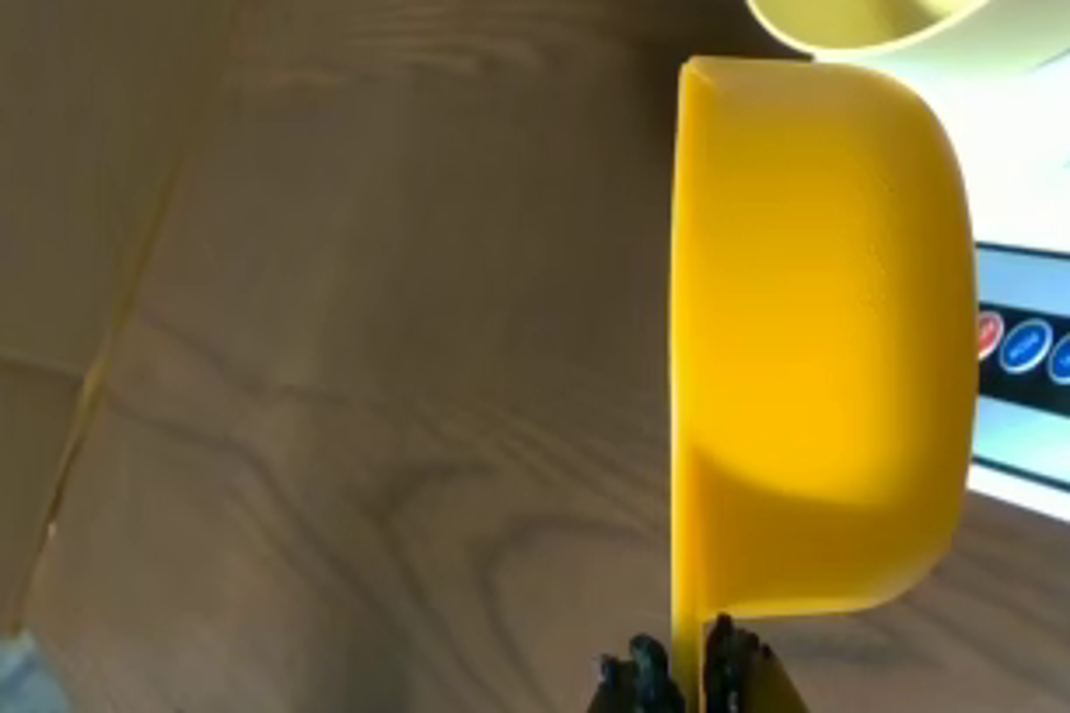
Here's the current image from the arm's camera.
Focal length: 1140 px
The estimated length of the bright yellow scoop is 5 cm.
